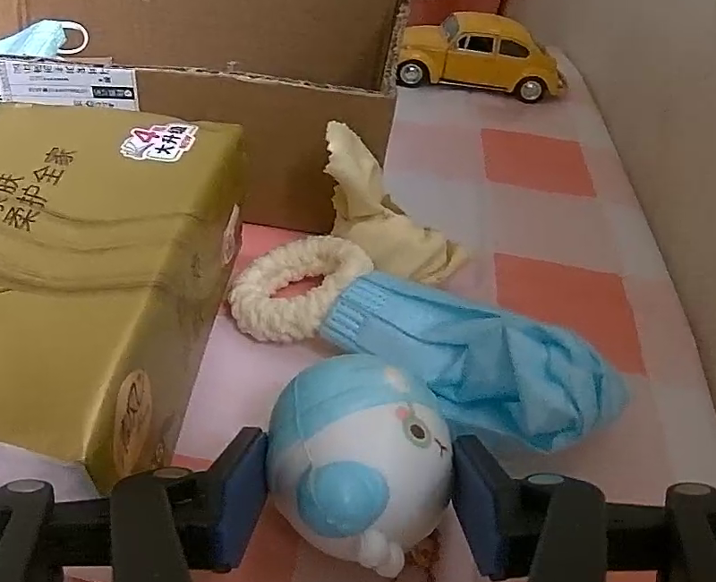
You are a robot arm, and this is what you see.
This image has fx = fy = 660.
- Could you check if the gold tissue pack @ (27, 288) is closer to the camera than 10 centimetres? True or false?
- false
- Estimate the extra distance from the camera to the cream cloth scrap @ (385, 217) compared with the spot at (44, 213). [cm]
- Approximately 6.7 centimetres.
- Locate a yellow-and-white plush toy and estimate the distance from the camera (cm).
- I can't answer that: there isn't a yellow-and-white plush toy in the photo.
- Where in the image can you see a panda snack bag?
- I'd need a view that shows the panda snack bag, and this one doesn't.
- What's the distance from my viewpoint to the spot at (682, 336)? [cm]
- Its depth is about 24.1 centimetres.
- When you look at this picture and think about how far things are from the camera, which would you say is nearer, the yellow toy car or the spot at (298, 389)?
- The spot at (298, 389) is closer.
